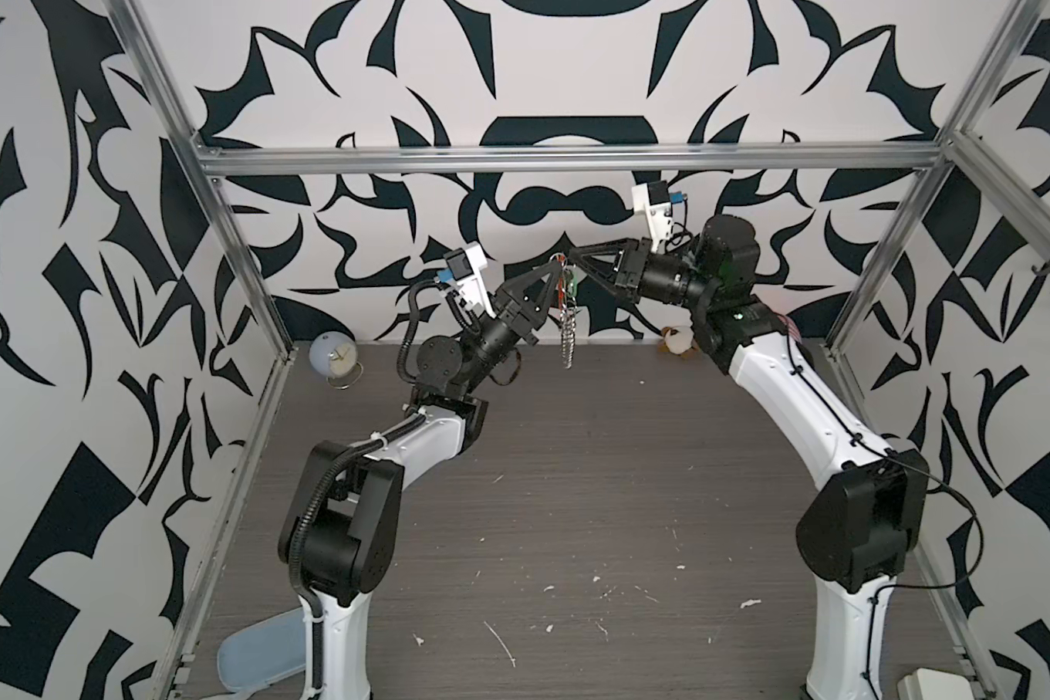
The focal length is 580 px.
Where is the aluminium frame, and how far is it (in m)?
(913, 150), 0.968 m
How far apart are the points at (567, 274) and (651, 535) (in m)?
0.460
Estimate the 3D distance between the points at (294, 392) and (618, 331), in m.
0.696
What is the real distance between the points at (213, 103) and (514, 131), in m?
0.466
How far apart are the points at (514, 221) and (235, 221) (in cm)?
50.1
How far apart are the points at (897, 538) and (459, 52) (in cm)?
83.5
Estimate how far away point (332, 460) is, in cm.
55.9
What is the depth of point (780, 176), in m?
1.008
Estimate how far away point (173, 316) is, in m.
0.919
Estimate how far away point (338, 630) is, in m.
0.578
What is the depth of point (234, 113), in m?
0.917
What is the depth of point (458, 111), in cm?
91.7
